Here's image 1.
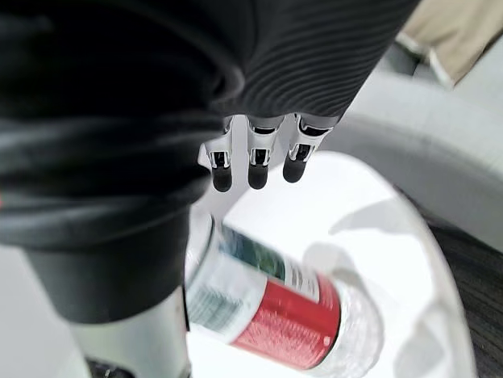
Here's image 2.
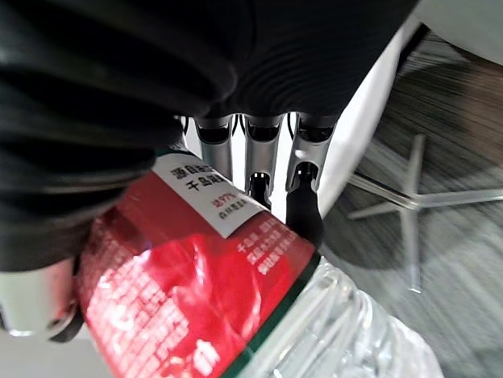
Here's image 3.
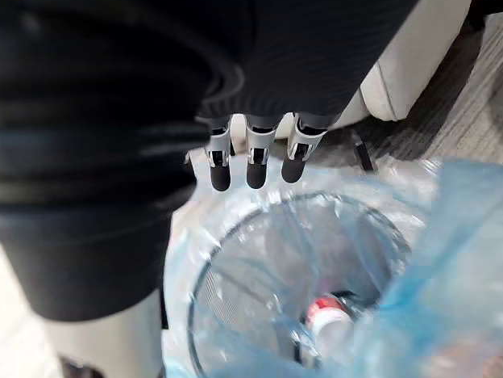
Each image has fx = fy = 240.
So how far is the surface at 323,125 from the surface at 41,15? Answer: 0.093 metres.
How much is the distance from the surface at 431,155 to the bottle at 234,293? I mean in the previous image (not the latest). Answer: 0.839 metres.
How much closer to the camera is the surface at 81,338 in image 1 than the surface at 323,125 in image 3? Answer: 0.046 metres.
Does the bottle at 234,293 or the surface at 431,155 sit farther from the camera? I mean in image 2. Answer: The surface at 431,155.
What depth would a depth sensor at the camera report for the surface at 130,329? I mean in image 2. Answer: 0.063 metres.
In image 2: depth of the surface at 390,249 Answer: 0.739 metres.
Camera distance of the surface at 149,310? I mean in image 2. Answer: 0.063 metres.
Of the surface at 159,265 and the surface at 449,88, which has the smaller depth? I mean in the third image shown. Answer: The surface at 159,265.
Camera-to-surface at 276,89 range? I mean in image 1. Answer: 0.069 metres.
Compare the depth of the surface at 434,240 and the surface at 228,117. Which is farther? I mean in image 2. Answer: The surface at 434,240.
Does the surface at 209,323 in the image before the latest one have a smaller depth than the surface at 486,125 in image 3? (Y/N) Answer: Y.
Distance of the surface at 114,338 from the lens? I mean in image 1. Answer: 0.059 metres.
